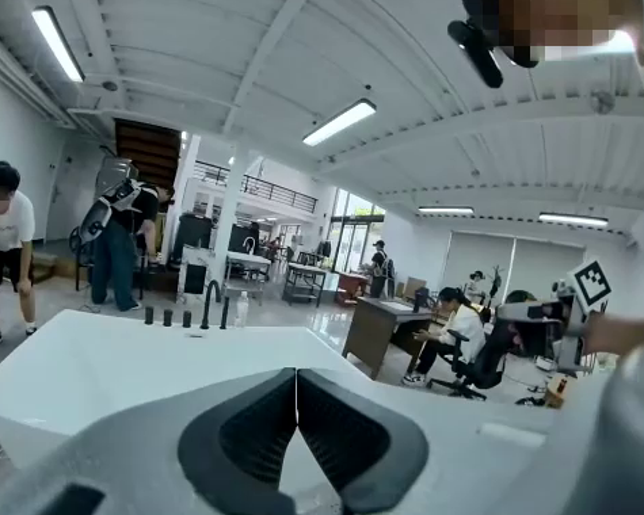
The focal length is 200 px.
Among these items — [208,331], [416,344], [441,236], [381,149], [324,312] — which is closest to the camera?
[208,331]

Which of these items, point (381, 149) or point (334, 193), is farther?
point (334, 193)

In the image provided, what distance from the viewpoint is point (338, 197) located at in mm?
5241

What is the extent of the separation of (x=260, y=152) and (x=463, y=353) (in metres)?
3.719

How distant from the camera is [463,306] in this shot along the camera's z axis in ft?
5.753

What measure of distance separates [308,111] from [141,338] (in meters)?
2.767

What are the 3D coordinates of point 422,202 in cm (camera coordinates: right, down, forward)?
(216.3, -117.9, 419.5)

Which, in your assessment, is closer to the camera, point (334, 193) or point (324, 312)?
point (324, 312)

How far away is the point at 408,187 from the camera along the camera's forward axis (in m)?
3.938

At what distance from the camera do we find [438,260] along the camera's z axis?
16.315 ft

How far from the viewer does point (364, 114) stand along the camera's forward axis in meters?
1.763

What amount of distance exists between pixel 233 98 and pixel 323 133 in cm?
121.5

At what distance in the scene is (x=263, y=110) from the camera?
2.271 meters

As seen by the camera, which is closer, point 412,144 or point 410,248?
point 412,144

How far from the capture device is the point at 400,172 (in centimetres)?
338.6

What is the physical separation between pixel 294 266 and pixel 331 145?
2.115 m

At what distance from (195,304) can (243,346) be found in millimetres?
1909

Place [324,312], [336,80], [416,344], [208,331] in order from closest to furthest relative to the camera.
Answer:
[208,331]
[336,80]
[416,344]
[324,312]

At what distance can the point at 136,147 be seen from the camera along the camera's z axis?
7.729ft

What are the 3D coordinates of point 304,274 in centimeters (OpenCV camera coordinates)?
(-33.3, 32.3, 386.8)

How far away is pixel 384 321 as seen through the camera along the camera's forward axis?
1.674 metres

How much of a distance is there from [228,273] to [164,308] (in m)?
1.074

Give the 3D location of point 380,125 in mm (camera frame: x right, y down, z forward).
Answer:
(749, -1618, 2277)
